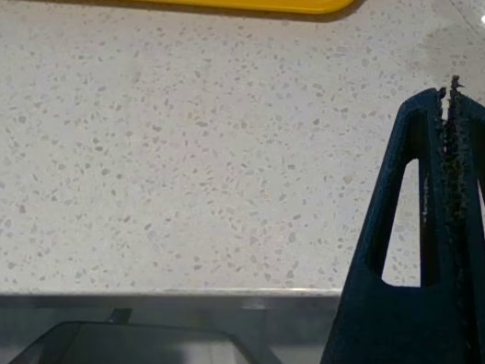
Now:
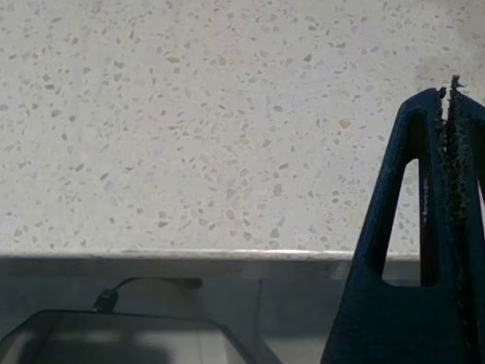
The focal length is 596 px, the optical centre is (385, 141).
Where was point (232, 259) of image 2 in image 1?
[255, 296]
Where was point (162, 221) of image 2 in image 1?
[197, 265]
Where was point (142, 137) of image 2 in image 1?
[178, 192]
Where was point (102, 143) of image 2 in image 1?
[145, 197]
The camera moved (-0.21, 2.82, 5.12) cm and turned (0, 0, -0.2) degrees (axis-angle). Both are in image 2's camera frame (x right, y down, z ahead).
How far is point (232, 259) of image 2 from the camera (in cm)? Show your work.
Match in image 1: (255, 296)
Lens distortion: small
With the camera's turn undone = (255, 296) rotated by (0, 0, 0.2) degrees = (254, 296)
Shift in y = 296 - 259 = 37 px
Pixels from centre = 296 - 141 = 155 px
Depth = (focal length * move down - pixels from centre * move ahead) / shift = (596 * 2.82 - 155 * 5.12) / 37 = (1680.72 - 793.6) / 37 = 887.12 / 37 = 24.0 cm
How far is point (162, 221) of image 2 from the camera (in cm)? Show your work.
Match in image 1: (197, 265)
Lens distortion: small
With the camera's turn undone = (197, 265) rotated by (0, 0, 0.2) degrees = (197, 264)
Shift in y = 264 - 221 = 43 px
Pixels from centre = 264 - 141 = 123 px
Depth = (focal length * move down - pixels from centre * move ahead) / shift = (596 * 2.82 - 123 * 5.12) / 43 = (1680.72 - 629.76) / 43 = 1050.96 / 43 = 24.4 cm
